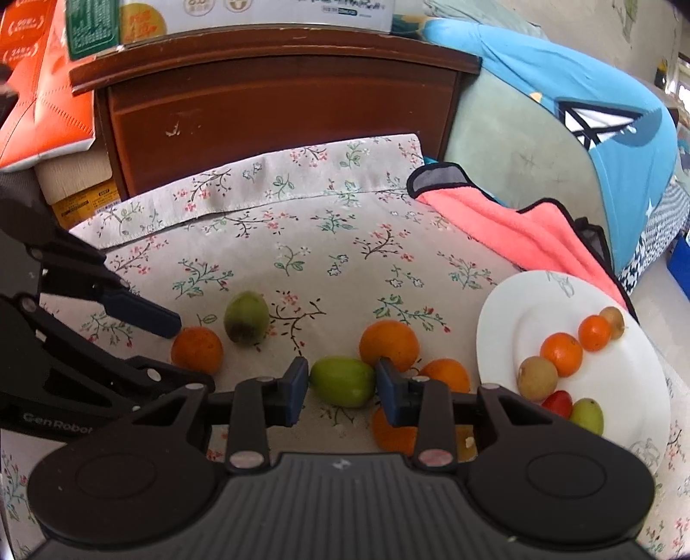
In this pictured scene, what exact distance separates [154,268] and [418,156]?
339mm

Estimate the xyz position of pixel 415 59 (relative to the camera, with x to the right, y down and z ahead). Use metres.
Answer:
(0.089, -0.272, 0.300)

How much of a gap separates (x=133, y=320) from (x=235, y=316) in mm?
62

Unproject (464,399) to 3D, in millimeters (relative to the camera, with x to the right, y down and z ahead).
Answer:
(37, 33, 87)

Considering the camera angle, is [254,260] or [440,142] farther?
[440,142]

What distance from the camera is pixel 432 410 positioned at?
0.077 meters

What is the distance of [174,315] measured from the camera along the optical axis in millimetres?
178

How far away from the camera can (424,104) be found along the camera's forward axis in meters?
0.373

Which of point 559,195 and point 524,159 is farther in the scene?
point 524,159

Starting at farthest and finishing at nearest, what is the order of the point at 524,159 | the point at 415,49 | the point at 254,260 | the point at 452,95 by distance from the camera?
1. the point at 452,95
2. the point at 524,159
3. the point at 415,49
4. the point at 254,260

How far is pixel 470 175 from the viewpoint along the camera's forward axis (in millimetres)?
433

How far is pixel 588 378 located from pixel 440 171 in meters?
0.272

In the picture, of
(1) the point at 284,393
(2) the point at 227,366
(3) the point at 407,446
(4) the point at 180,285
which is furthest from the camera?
(4) the point at 180,285

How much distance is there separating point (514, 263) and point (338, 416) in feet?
0.746

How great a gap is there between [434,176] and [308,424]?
30.6 centimetres

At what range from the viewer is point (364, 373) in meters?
0.144

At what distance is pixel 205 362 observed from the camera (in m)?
0.159

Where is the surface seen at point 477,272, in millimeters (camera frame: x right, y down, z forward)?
(122, -16, 268)

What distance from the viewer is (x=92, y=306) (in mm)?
199

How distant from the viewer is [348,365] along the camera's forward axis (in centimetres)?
14.7

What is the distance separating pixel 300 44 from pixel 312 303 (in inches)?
9.75

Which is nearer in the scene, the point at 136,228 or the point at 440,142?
the point at 136,228

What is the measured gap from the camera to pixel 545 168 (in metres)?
0.317
